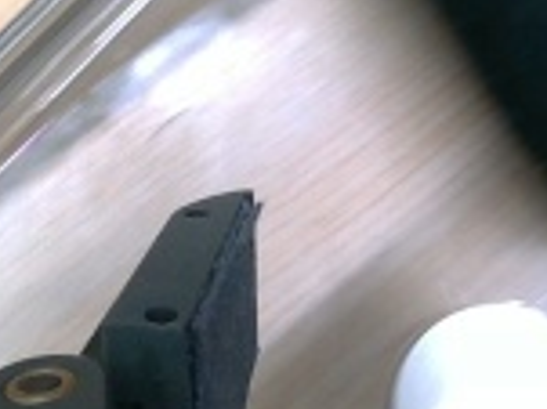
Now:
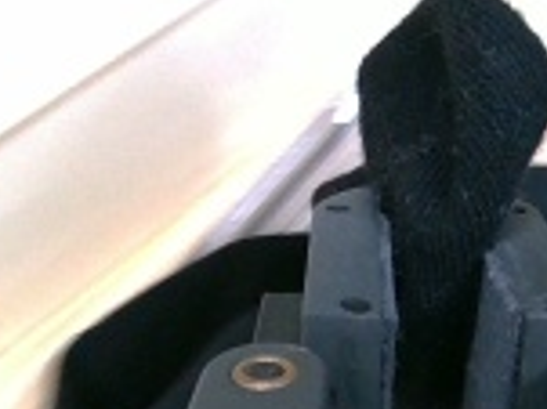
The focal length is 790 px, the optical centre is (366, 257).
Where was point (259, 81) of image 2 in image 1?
out of view
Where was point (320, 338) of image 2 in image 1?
on the gripper
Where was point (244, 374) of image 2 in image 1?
on the gripper
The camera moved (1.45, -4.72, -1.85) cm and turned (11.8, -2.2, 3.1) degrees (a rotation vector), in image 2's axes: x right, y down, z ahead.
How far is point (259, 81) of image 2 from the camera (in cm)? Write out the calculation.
Same point in image 1: out of view, so can't triangulate
Estimated depth ≈ 16.8 cm
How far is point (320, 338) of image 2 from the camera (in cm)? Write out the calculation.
Same point in image 1: it moves with the camera, so can't triangulate
Estimated depth ≈ 7.9 cm
